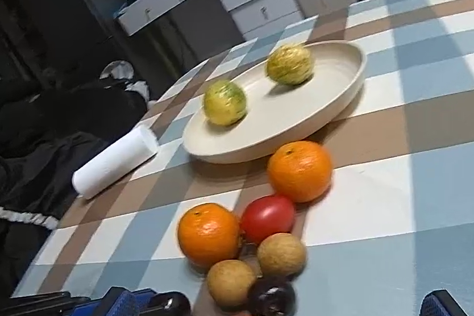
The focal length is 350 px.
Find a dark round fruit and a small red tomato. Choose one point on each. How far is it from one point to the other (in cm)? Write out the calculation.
Dark round fruit: pixel (269, 298), depth ~ 16.0 cm
Small red tomato: pixel (273, 213), depth ~ 20.0 cm
Difference across the image ~ 3.8 cm
Depth difference = 20.0 - 16.0 = 4.0 cm
Distance = sqrt(difference across the image**2 + depth difference**2) = sqrt(3.8**2 + 4.0**2) = 5.5 cm
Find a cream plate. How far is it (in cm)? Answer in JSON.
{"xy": [282, 113], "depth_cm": 33.0}
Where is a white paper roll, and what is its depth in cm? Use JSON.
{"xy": [137, 147], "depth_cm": 40.7}
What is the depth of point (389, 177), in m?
0.206
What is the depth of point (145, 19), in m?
1.738
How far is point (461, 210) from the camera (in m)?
0.163
